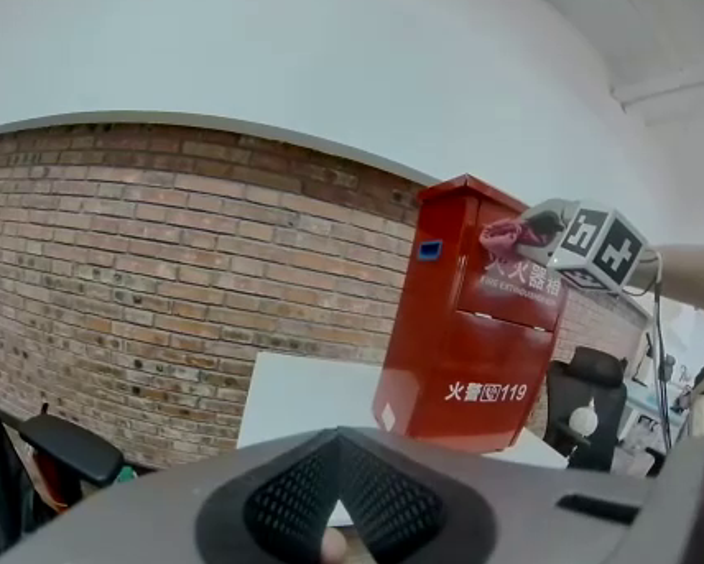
1. Give the depth of the box at [479, 319] relative to the camera.
1) 16 in
2) 66 in
3) 33 in
1
2. If I'm looking through this camera, how far away is pixel [303, 265]?
1) 110 in
2) 32 in
3) 73 in
4) 49 in
2
3. Let me know whether pixel [522, 160] is farther from the camera than 10 in.
1) No
2) Yes
2
4. What distance separates pixel [262, 306] from the camera?
1) 19 in
2) 31 in
3) 52 in
2
